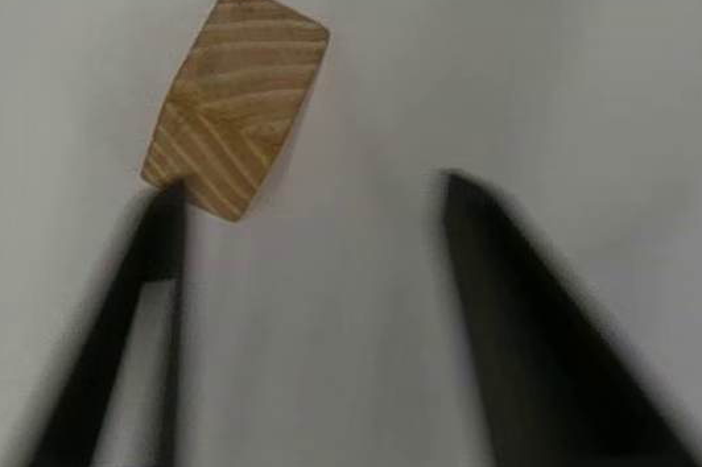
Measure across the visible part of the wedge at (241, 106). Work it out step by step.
Real size ≈ 2.6 cm
Endpoints: (175, 74), (292, 132)
Size in the image = sqrt((292 - 175)^2 + (132 - 74)^2) = 131 px
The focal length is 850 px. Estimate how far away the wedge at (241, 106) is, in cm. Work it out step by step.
Depth = focal length * real size / size in the image = 850 * 2.6 / 131 = 16.9 cm
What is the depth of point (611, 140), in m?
0.19
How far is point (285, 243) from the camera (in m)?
0.20
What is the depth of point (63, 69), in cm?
18.8
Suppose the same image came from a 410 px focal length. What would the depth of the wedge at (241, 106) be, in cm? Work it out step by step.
Depth = focal length * real size / size in the image = 410 * 2.6 / 131 = 8.1 cm
